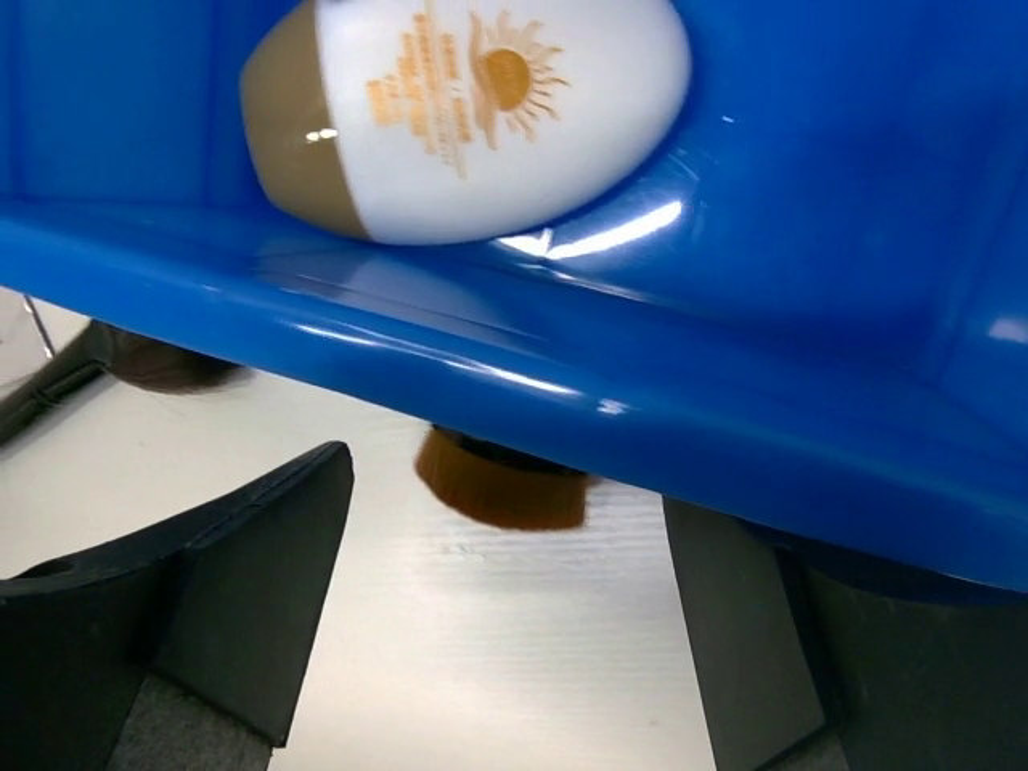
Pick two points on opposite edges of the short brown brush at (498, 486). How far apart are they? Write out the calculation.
Actual size ≈ 4.9 cm
Endpoints: (416, 461), (585, 513)
Size in the image = √((585 − 416)² + (513 − 461)²) = 177 px
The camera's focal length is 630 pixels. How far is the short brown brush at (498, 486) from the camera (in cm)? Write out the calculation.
Depth = focal length × actual size ÷ size in the image = 630 × 4.9 ÷ 177 = 17.4 cm
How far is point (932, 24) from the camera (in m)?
0.128
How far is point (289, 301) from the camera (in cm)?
9.2
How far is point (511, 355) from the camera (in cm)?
8.7
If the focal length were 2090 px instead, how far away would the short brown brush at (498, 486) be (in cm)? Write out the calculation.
Depth = focal length × actual size ÷ size in the image = 2090 × 4.9 ÷ 177 = 57.9 cm
